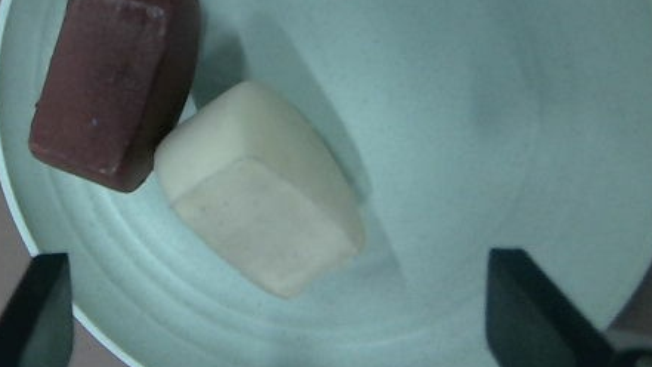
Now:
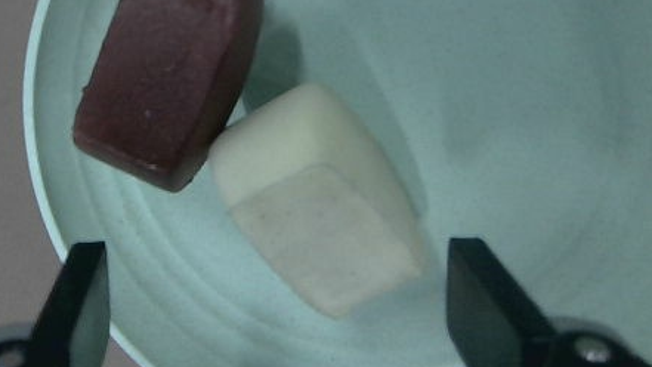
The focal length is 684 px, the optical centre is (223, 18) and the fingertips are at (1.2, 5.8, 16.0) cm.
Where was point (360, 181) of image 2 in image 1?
[289, 170]
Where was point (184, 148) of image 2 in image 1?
[130, 151]
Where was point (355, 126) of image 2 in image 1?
[288, 119]
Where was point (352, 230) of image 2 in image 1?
[287, 215]
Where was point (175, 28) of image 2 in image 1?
[114, 42]
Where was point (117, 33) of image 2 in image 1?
[62, 50]
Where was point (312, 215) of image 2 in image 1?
[248, 204]
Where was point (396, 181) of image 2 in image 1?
[338, 168]
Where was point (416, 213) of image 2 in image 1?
[360, 196]
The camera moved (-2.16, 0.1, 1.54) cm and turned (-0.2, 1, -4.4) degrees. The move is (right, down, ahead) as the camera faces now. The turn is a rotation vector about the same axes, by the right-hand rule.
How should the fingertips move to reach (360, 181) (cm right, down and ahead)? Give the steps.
Same point in image 1: (289, 170)
Lens distortion: small
Corrected for the turn = (289, 170) rotated by (0.2, -1, 4.4) degrees = (265, 171)
Shift in x = 265 - 360 = -95 px
Pixels from centre = 265 - 223 = 42 px
Depth = (focal length · move right - pixels from centre · move ahead) / shift = (684 · (-2.16) - 42 · 1.54) / (-95) = (-1477.44 - 64.68) / (-95) = -1542.12 / (-95) = 16.2 cm
Right of the camera = (x - centre x) · depth / focal length = (360 - 223) · 16.2 / 684 = 3.2 cm
Down from the camera = (y - centre y) · depth / focal length = (181 - 18) · 16.2 / 684 = 3.9 cm
From the fingertips = (right, down, depth) - fingertips = (3.2, 3.9, 16.2) - (1.2, 5.8, 16.0) = (2.0, -1.9, 0.2) cm
Between the fingers? no
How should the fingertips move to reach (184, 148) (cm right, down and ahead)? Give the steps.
Same point in image 1: (130, 151)
Lens distortion: small
Corrected for the turn = (130, 151) rotated by (0.2, -1, 4.4) degrees = (108, 141)
Shift in x = 108 - 184 = -76 px
Pixels from centre = 108 - 223 = -115 px
Depth = (focal length · move right - pixels from centre · move ahead) / shift = (684 · (-2.16) - (-115) · 1.54) / (-76) = (-1477.44 - (-177.1)) / (-76) = -1300.34 / (-76) = 17.1 cm
Right of the camera = (x - centre x) · depth / focal length = (184 - 223) · 17.1 / 684 = -1.0 cm
Down from the camera = (y - centre y) · depth / focal length = (148 - 18) · 17.1 / 684 = 3.2 cm
From the fingertips = (right, down, depth) - fingertips = (-1.0, 3.2, 17.1) - (1.2, 5.8, 16.0) = (-2.2, -2.6, 1.1) cm
Between the fingers? no
